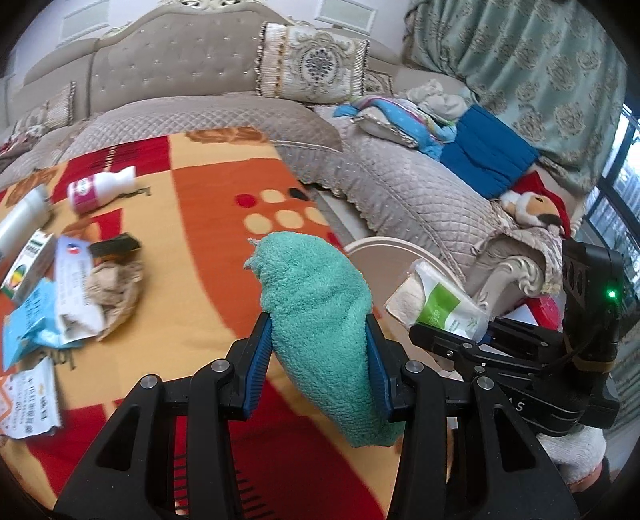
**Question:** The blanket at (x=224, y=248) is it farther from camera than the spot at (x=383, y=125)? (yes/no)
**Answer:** No.

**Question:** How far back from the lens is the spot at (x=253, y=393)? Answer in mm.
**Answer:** 73

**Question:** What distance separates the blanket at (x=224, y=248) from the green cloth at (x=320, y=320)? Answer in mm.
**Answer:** 182

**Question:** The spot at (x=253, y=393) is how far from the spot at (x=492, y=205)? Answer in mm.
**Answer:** 1068

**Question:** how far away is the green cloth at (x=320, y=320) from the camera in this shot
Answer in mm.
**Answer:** 102

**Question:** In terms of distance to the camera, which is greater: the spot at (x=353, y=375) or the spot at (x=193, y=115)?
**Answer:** spot at (x=193, y=115)

